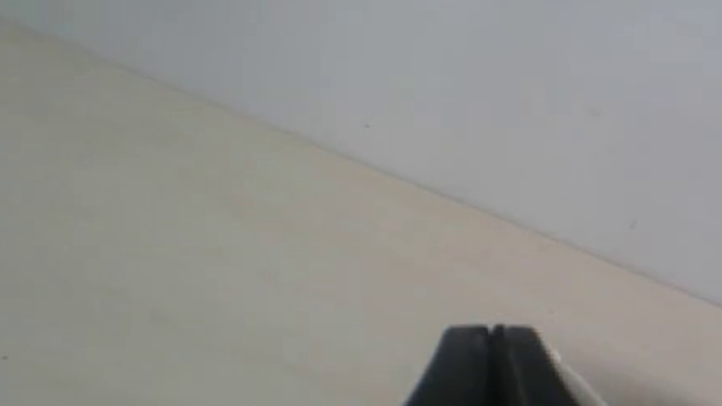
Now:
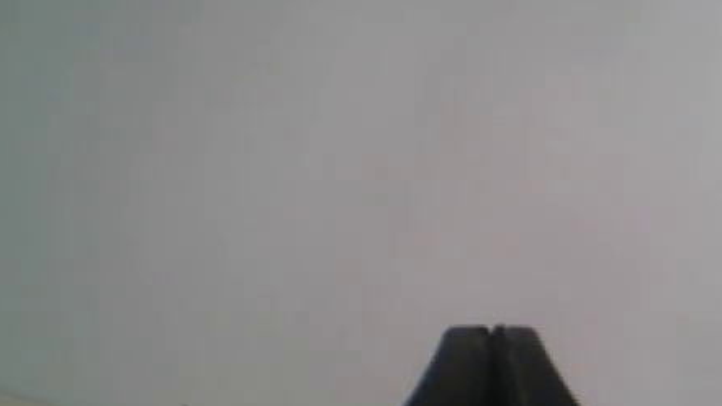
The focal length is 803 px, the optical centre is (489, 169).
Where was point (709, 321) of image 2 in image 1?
out of view
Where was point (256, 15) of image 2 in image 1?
out of view
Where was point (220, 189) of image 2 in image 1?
out of view
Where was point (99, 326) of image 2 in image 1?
[289, 46]
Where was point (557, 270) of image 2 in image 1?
out of view
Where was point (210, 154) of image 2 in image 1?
out of view
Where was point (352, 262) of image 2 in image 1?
out of view
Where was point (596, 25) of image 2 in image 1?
out of view
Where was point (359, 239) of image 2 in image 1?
out of view
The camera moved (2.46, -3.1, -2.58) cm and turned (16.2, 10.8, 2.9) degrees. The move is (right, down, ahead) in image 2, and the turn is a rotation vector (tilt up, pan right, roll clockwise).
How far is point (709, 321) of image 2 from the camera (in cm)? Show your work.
Same point in image 1: out of view, so can't triangulate
Estimated depth ≈ 74.2 cm
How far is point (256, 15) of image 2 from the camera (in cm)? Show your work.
Same point in image 1: out of view, so can't triangulate
Estimated depth ≈ 63.3 cm
